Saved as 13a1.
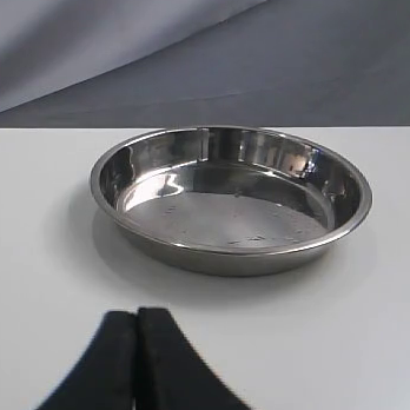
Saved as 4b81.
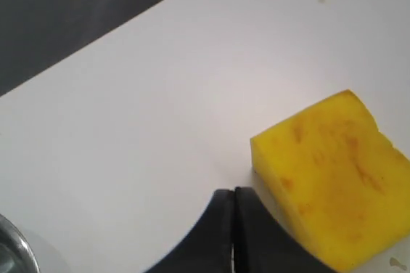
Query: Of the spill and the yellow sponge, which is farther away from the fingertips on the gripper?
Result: spill
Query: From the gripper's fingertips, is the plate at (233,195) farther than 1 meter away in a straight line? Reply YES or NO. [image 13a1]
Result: NO
